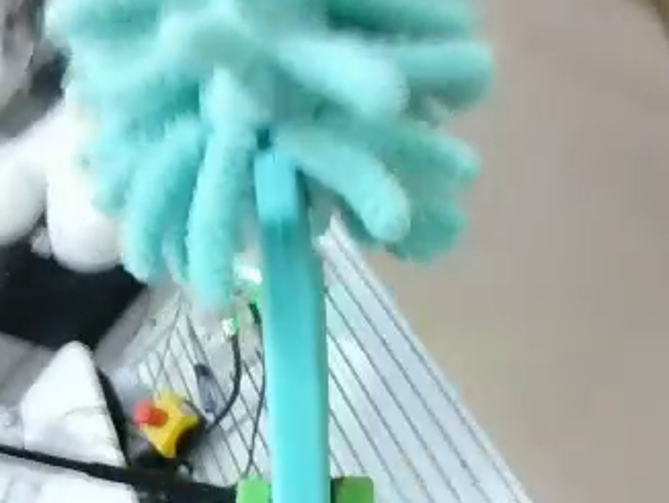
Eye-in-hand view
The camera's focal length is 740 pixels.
Prompt: For this image, is the spot at pixel (x=177, y=397) less than 80 centimeters away from the camera? (Y/N)
Response: N

Prompt: Compute the depth of the spot at pixel (x=493, y=226) in camera coordinates. Report lengths in centimeters.
Response: 79.3 centimeters

Prompt: Pick the nearer of the spot at pixel (x=181, y=399) and the spot at pixel (x=405, y=335).
Response: the spot at pixel (x=405, y=335)

